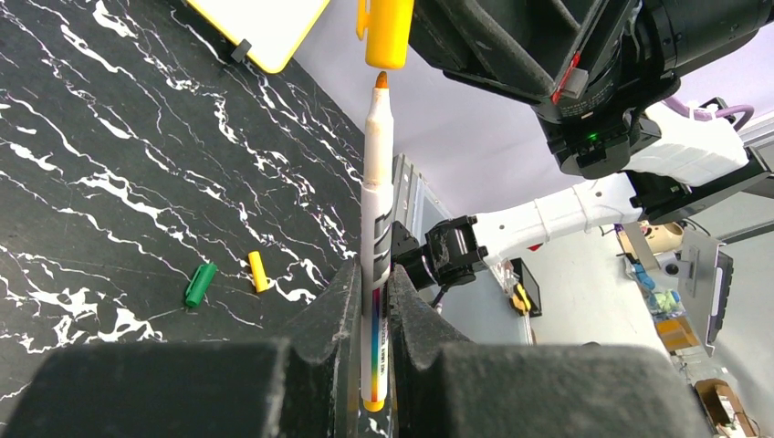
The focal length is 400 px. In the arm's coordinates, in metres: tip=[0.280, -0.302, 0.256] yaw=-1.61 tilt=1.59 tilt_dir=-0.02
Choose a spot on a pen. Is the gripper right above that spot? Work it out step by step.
Pen: at (376, 182)
Where the gripper would land: (102, 398)
Gap right in the picture ≈ -0.035 m (as if seen from straight overhead; perspective puts the point's pixel right of the landing spot)
Gap up in the picture ≈ 0.001 m
Picture right, in the arm's axes = (cos(yaw), sin(yaw)) = (cos(-1.61), sin(-1.61)) = (-0.039, -0.999)
Picture up, in the arm's axes = (-sin(yaw), cos(yaw)) = (0.999, -0.039)
Move = gap right · picture right + gap up · picture up = -0.035 · (-0.039, -0.999) + 0.001 · (0.999, -0.039) = (0.002, 0.035) m
Goal = tip + move = (0.280, -0.302) + (0.002, 0.035) = (0.282, -0.267) m
Distance to move = √(0.002² + 0.035²) = 0.035 m
Lined up (within 0.02 m)? 0.035 ≥ 0.02, so no
